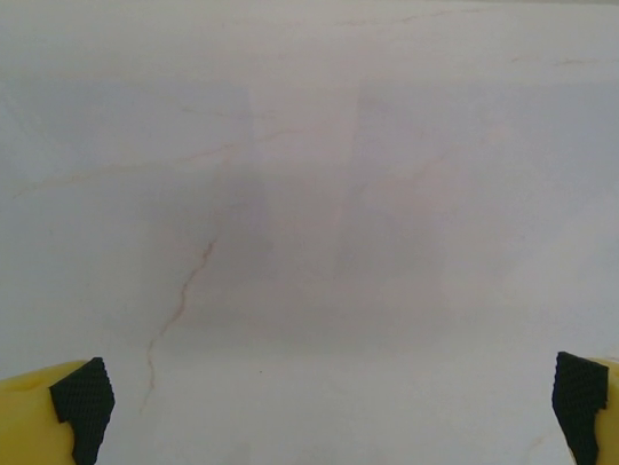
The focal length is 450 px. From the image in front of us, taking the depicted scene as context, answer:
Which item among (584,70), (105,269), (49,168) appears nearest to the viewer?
(105,269)

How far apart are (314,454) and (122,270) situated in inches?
5.52

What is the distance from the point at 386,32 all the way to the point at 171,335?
269 millimetres

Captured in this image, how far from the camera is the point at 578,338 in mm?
235

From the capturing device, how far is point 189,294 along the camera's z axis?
0.813ft

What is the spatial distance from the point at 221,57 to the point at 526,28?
244mm

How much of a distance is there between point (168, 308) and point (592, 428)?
0.679 ft

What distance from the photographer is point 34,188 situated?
0.279 metres

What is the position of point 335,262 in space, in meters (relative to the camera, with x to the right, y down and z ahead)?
(0.015, 0.017, 0.256)

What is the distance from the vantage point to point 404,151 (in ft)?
0.955

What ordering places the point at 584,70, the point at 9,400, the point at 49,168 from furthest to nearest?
the point at 584,70
the point at 49,168
the point at 9,400

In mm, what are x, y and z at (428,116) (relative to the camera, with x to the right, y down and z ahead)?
(82, -80, 304)

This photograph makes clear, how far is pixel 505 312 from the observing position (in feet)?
0.793

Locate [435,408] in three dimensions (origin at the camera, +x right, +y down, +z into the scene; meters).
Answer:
(0.062, 0.086, 0.221)

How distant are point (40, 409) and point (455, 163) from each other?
26.3cm

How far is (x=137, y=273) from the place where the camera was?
25.4 centimetres

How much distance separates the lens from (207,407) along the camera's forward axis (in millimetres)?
222

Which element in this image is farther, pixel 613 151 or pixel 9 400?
pixel 613 151

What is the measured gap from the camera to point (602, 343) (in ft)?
0.767

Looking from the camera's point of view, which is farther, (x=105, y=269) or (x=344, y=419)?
(x=105, y=269)

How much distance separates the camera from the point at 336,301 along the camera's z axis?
24.5 cm

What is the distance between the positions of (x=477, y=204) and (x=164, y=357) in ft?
0.652

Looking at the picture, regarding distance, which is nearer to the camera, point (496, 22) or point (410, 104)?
point (410, 104)
